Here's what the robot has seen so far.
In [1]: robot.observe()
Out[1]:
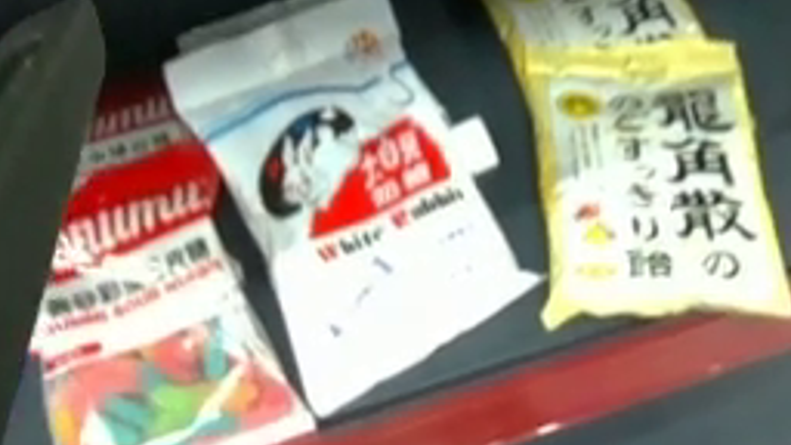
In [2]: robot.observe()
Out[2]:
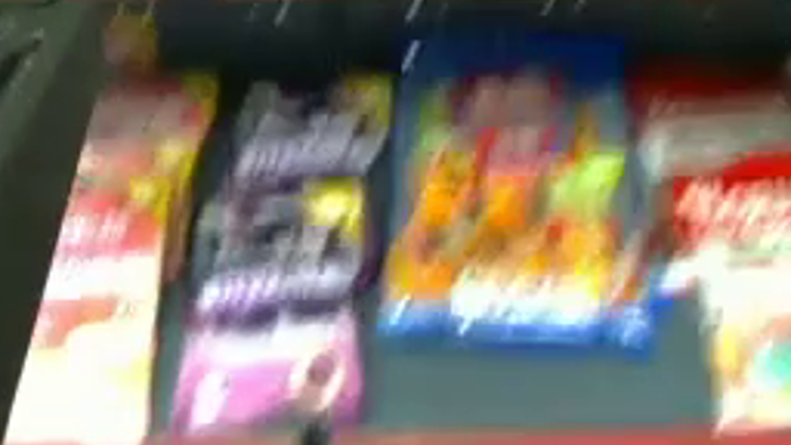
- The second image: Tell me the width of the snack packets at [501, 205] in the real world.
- That'd be about 15.4 cm.
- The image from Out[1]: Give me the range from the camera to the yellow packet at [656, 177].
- Depth: 56.3 cm.
